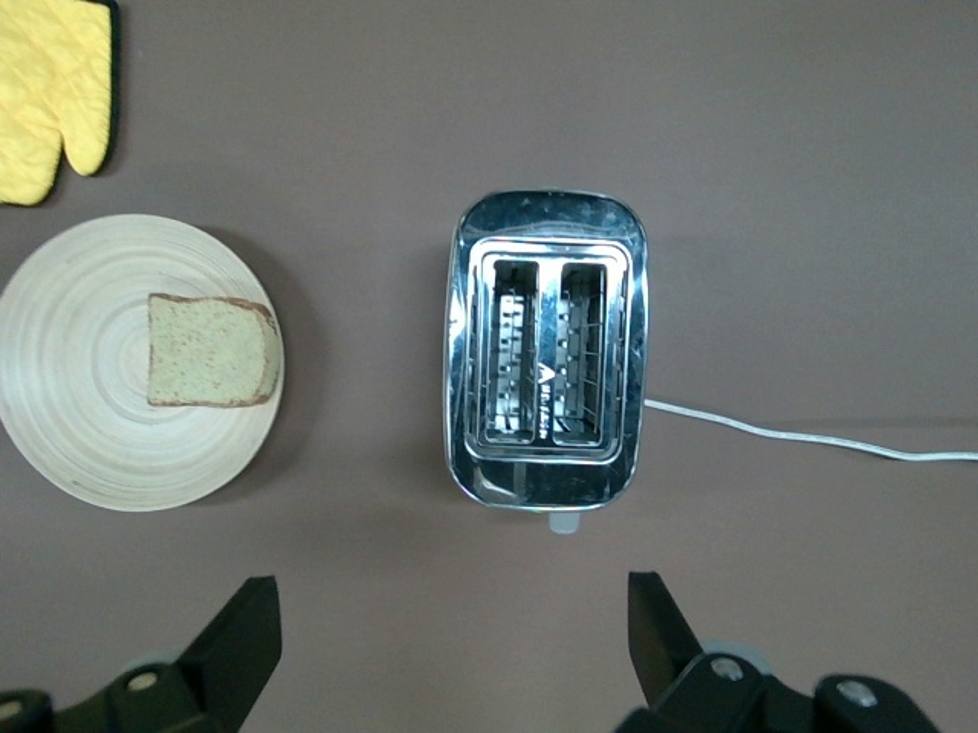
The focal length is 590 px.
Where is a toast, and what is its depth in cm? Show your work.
Position in the image: (214, 351)
Opposite edges: (149, 349), (282, 352)
Span in pixels = √((282 − 149)² + (352 − 349)²) = 133 px
Actual span ≈ 13.8 cm
Distance from the camera = focal length × actual span / span in pixels = 590 × 13.8 / 133 = 61.2 cm
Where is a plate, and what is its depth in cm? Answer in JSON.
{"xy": [84, 443], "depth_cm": 61.4}
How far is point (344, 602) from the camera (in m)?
0.65
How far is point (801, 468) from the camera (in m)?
0.64
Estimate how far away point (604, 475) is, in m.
0.46
